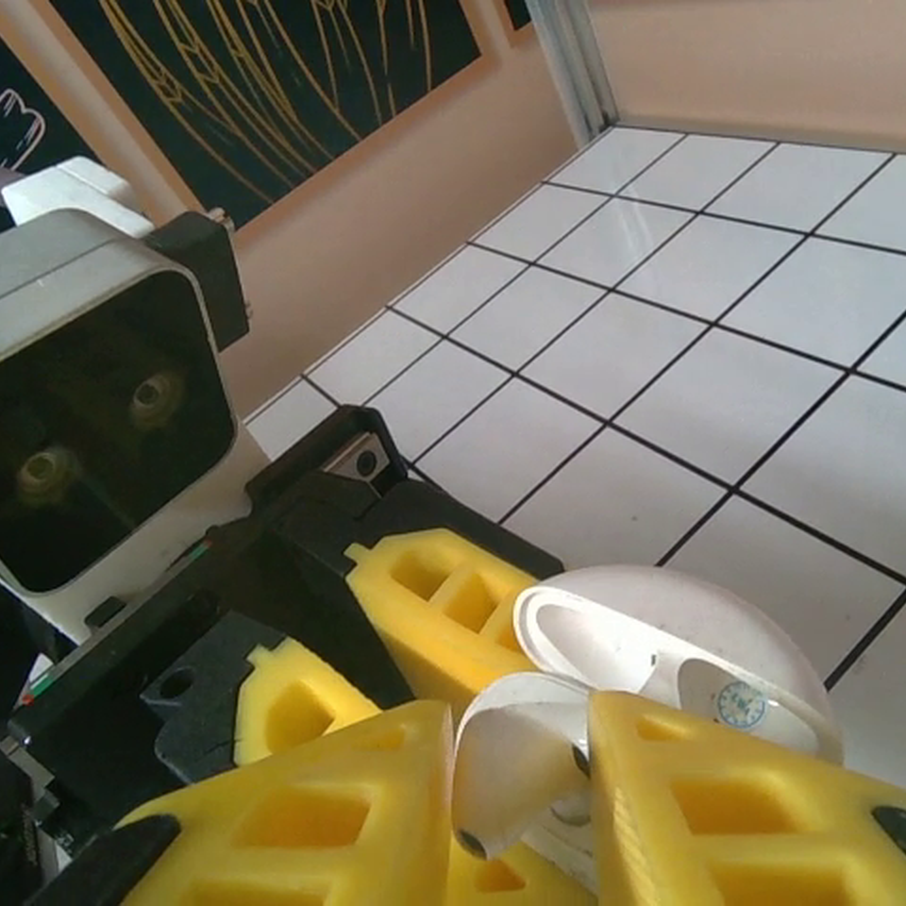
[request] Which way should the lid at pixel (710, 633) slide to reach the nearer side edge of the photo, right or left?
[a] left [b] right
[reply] b
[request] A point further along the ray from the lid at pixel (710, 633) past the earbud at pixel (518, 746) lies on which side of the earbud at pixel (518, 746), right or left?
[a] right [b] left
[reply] b
